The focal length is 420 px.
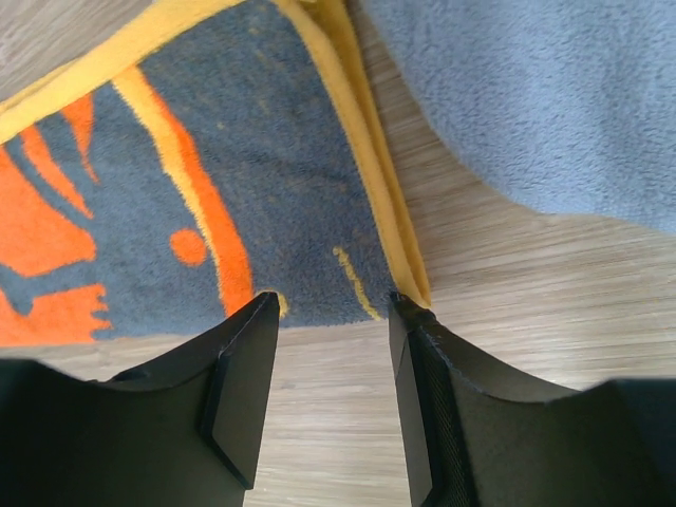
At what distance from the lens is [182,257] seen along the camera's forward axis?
18.6cm

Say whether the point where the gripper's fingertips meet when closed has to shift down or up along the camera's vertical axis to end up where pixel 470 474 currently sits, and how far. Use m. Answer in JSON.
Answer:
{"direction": "down", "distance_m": 0.018}

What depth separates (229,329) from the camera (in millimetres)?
104

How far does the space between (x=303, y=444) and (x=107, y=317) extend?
13.2 centimetres

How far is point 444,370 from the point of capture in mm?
80

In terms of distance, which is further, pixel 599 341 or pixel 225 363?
pixel 599 341

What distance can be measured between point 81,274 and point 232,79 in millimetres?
152

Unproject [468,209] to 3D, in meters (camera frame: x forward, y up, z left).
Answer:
(0.137, 0.014, -0.043)

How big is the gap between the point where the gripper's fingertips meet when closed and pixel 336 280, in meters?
0.011

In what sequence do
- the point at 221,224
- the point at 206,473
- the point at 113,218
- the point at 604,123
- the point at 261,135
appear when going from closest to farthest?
the point at 206,473, the point at 604,123, the point at 261,135, the point at 221,224, the point at 113,218

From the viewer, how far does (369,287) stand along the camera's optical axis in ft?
0.504

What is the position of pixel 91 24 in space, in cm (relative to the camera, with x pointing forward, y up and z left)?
(15.1, 8.4, 9.2)

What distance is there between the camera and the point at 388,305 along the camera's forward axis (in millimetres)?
151

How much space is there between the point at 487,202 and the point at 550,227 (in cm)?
2.1

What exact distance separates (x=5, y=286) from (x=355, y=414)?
0.228m

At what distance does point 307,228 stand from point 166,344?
0.460ft

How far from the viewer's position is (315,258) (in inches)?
6.22

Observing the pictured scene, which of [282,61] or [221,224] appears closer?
[282,61]

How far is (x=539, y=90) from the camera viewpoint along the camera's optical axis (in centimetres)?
10.6

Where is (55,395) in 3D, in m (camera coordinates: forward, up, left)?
(0.039, -0.013, 0.027)

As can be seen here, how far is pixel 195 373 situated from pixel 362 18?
105mm

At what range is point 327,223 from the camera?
150mm

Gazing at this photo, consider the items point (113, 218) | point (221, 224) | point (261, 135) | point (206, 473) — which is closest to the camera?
point (206, 473)

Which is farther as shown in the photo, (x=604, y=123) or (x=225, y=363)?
(x=604, y=123)

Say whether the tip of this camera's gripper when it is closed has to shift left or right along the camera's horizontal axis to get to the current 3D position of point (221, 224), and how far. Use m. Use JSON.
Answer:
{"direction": "left", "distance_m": 0.046}

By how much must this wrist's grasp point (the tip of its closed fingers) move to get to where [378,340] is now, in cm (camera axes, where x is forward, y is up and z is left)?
(3.1, -2.0, -2.0)

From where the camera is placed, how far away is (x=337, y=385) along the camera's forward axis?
20.5cm
